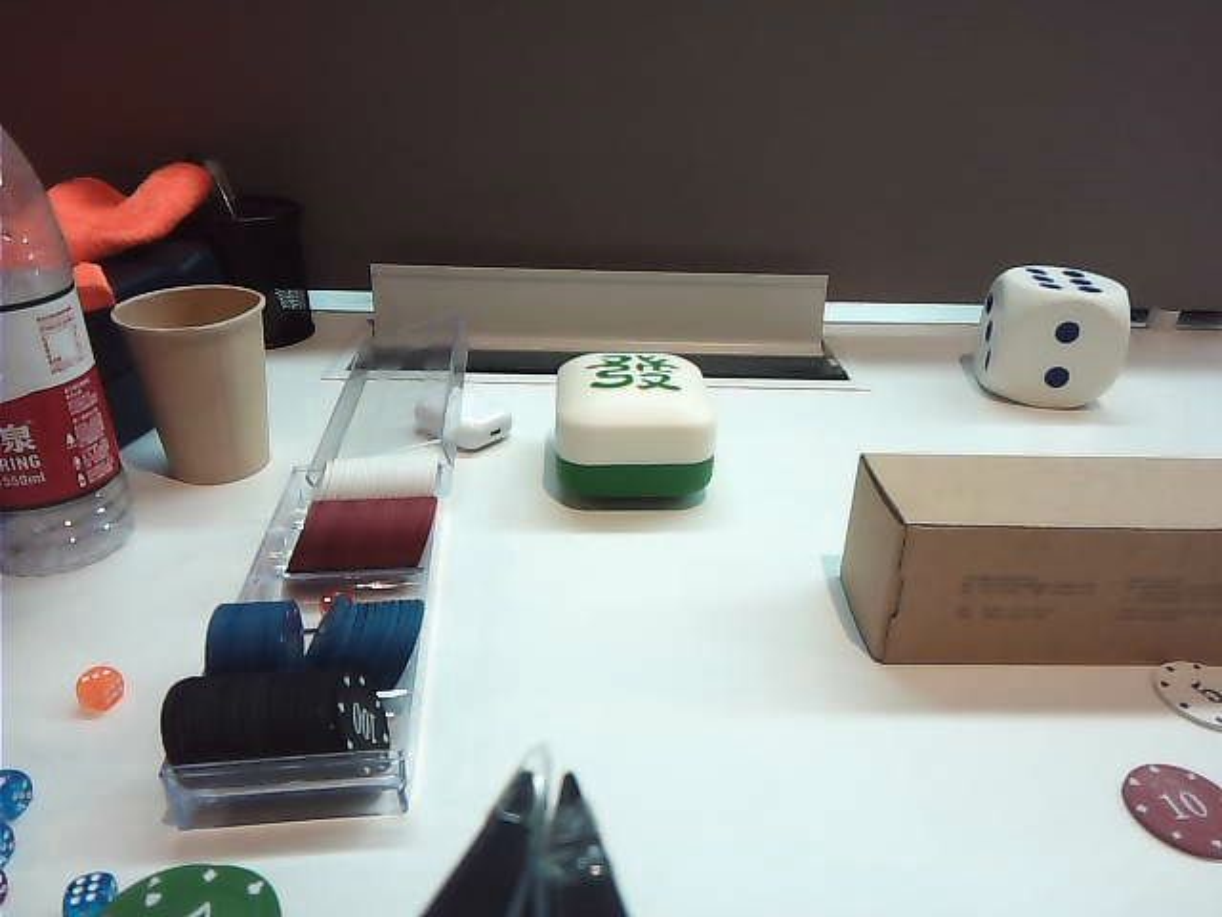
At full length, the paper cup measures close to 10.9cm.
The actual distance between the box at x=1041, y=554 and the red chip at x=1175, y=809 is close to 9.7cm.
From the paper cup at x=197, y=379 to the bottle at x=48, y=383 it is 8.4cm.
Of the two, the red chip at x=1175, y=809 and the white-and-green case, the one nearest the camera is the red chip.
